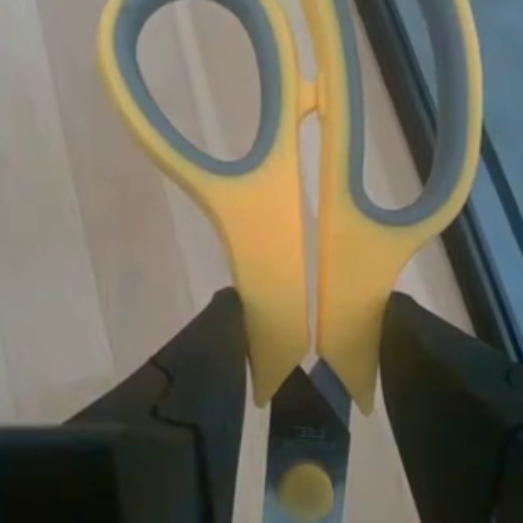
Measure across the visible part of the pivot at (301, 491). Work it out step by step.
Real span ≈ 1.0 cm
Endpoints: (279, 491), (332, 491)
Span in pixels = 332 - 279 = 53 px
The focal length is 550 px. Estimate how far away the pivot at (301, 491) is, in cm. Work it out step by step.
Distance = focal length · real span / span in pixels = 550 · 1.0 / 53 = 10.4 cm
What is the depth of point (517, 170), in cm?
188.6
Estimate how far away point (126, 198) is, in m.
0.298
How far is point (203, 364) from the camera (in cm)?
7.7
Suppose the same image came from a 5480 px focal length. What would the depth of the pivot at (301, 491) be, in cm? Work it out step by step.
Distance = focal length · real span / span in pixels = 5480 · 1.0 / 53 = 103.4 cm
